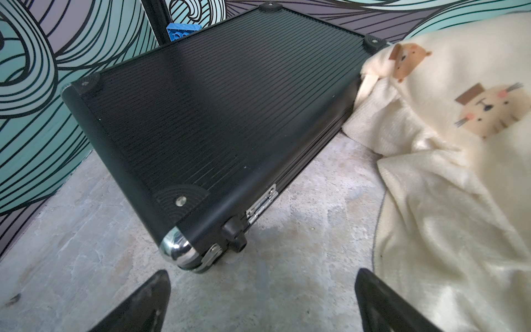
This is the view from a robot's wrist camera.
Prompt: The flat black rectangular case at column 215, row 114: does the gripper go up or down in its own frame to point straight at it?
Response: up

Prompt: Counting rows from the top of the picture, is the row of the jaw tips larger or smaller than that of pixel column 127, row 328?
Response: smaller

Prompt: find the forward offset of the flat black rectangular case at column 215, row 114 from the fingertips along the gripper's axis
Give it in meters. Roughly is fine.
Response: about 0.09 meters

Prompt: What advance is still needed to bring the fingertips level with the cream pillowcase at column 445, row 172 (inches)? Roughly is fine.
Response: about 2 inches

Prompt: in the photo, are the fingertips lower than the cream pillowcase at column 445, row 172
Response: yes

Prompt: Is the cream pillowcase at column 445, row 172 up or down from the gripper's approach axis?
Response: up

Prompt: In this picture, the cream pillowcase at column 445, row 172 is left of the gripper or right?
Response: right

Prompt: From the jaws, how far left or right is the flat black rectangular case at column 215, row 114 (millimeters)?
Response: 39 millimeters to the left

